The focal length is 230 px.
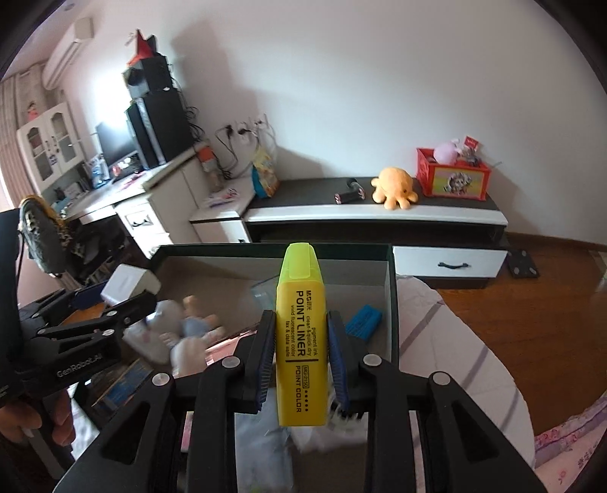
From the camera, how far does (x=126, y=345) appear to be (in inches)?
7.75

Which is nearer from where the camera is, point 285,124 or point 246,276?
point 246,276

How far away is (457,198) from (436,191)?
11.0 cm

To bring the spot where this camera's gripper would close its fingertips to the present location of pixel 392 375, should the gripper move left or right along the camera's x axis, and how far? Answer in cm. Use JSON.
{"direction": "right", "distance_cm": 3.0}

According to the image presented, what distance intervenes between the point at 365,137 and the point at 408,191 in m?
0.36

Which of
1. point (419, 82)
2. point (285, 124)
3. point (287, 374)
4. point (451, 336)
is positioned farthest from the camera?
point (285, 124)

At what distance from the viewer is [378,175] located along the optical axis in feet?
3.63

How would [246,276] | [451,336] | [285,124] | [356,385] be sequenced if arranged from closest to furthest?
[356,385], [451,336], [246,276], [285,124]

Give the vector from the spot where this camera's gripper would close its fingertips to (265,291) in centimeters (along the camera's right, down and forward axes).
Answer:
(-2.7, -1.2, 4.9)

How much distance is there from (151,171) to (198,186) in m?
0.27

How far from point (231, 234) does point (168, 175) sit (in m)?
0.42

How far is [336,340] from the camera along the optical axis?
0.290ft

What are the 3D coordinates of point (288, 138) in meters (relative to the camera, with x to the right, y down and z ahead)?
(-0.056, -0.615, 1.073)

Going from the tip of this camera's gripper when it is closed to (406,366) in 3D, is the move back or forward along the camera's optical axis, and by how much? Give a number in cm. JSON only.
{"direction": "forward", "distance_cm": 3.5}

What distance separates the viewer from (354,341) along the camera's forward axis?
0.09 metres

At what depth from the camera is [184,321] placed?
203 mm

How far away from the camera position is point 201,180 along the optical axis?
111.9 centimetres

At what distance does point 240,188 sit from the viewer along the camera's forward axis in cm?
113.5

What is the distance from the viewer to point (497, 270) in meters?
0.85

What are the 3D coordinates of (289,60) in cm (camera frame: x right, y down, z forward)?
(-4.5, -91.6, 78.4)

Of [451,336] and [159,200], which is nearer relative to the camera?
[451,336]

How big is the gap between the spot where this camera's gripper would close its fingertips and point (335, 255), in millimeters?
103

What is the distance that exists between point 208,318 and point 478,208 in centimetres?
107.9

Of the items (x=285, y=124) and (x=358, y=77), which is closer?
(x=358, y=77)

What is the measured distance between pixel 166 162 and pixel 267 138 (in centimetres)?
52.7

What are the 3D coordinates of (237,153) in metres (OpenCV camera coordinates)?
(-0.336, -0.581, 1.147)

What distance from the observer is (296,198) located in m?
1.06
